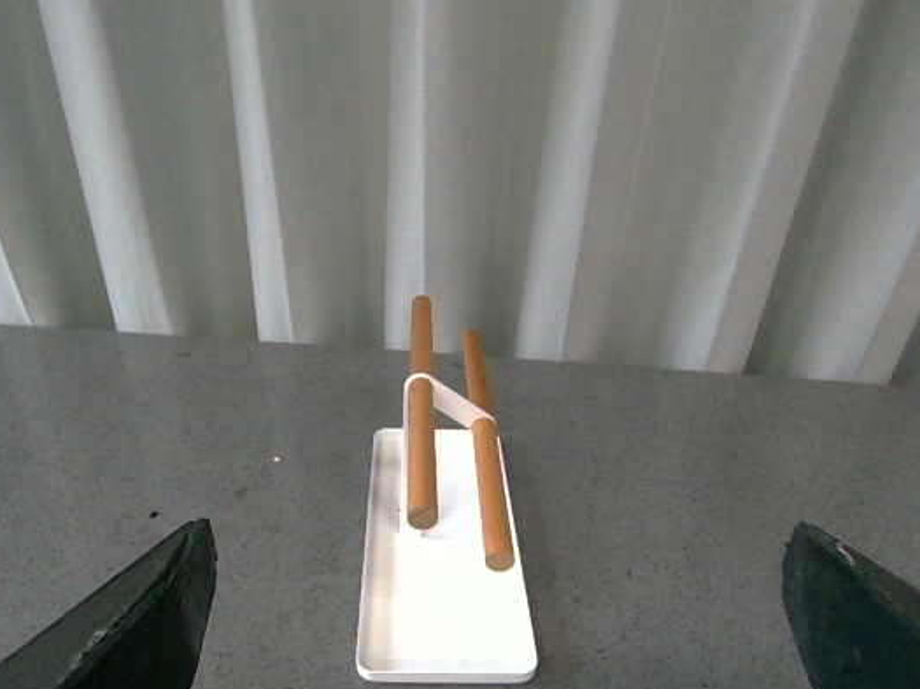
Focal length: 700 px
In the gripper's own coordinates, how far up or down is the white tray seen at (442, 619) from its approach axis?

down 10.5 inches

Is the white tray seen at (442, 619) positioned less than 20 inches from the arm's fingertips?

yep

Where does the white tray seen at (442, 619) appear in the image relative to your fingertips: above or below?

below

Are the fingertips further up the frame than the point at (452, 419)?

nope

